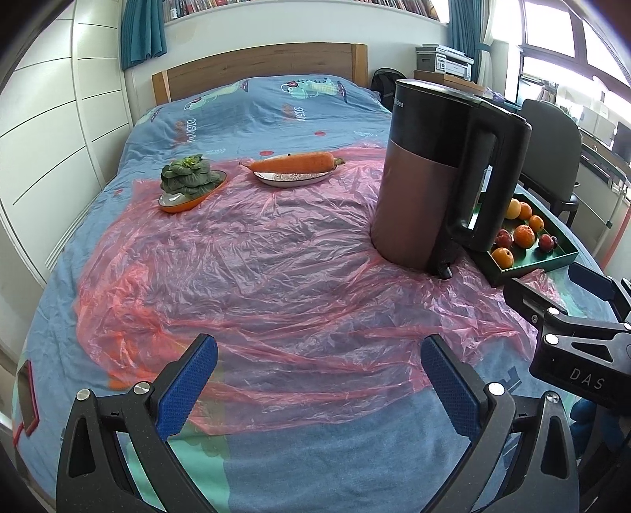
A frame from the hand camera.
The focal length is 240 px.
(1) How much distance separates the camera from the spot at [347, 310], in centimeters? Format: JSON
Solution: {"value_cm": 26.4}
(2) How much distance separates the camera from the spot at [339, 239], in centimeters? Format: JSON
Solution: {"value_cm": 34.4}
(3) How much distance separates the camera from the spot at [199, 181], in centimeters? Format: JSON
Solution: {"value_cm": 45.0}
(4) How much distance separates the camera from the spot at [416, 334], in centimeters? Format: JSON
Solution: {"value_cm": 23.0}
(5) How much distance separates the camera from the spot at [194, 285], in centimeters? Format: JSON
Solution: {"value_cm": 29.4}
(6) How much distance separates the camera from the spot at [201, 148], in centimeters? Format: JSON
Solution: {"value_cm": 77.9}
